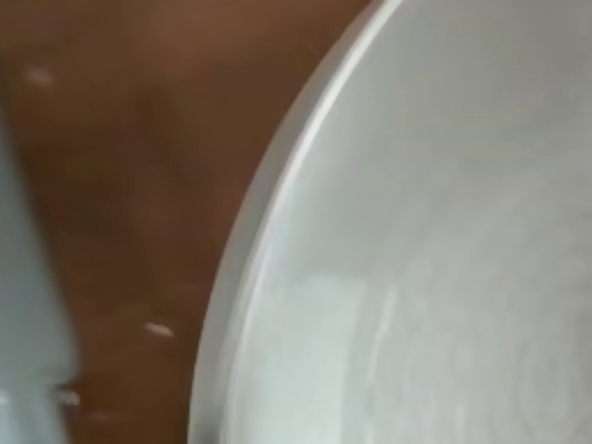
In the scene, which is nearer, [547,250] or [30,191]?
[547,250]

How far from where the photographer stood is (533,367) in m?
0.152

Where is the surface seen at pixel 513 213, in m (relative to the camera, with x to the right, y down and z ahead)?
(0.040, -0.001, 0.142)

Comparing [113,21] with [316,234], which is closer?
[316,234]

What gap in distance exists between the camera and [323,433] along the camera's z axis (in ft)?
0.410

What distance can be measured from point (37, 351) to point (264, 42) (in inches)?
6.06

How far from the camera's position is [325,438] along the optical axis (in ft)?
0.412

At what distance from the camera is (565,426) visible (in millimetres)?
159

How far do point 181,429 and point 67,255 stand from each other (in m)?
0.088

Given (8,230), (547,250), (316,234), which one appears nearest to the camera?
(316,234)

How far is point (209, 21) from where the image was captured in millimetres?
309

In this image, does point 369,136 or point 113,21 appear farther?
point 113,21

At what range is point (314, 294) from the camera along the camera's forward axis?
0.389 feet

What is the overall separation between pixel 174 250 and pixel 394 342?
7.31 inches

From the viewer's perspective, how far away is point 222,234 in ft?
0.993

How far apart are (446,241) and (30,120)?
9.40 inches

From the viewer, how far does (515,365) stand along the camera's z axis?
0.490ft

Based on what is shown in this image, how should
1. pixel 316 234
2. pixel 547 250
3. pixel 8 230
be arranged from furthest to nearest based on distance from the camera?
pixel 8 230 → pixel 547 250 → pixel 316 234

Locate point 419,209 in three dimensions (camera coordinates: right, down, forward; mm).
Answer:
(21, -2, 130)

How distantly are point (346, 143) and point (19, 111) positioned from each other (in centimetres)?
24.7

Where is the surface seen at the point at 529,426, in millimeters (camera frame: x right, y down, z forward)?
(46, 41, 154)

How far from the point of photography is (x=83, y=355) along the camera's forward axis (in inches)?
12.13

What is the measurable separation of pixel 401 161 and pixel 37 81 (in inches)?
9.51
